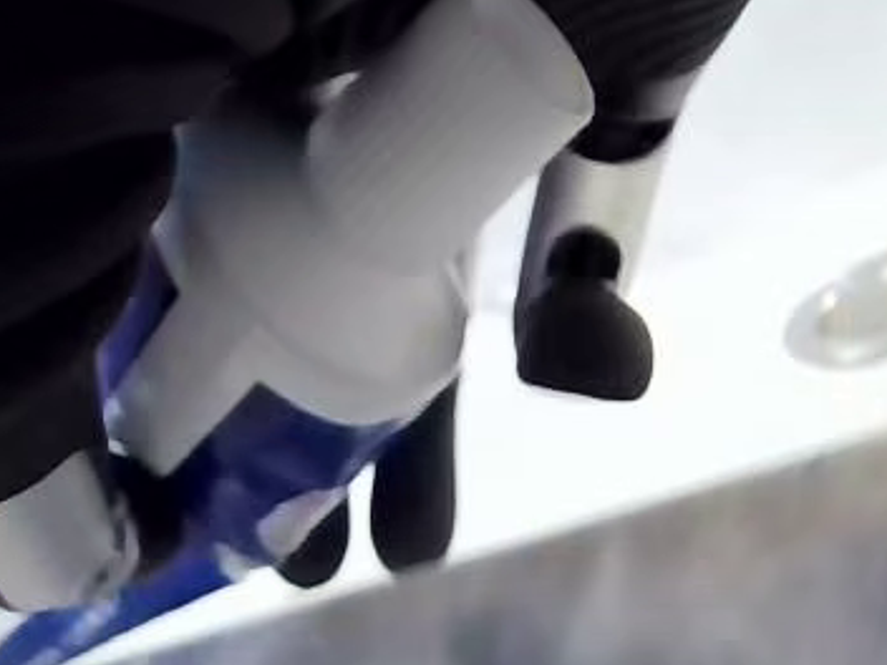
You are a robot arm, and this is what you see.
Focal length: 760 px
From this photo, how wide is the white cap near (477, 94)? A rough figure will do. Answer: 2 cm
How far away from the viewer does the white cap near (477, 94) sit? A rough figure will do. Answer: 7 cm
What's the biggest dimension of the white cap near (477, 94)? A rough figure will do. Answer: 3 cm
